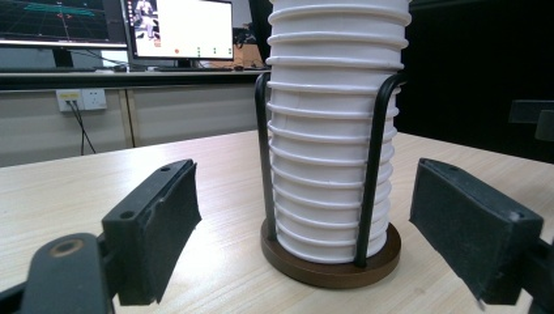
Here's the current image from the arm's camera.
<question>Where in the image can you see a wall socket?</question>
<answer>column 86, row 100</answer>
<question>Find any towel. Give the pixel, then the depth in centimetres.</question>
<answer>I'd need a view that shows the towel, and this one doesn't.</answer>
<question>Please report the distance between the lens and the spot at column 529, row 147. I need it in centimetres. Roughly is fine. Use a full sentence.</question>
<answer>The estimated depth of the spot at column 529, row 147 from the camera is 62 cm.</answer>
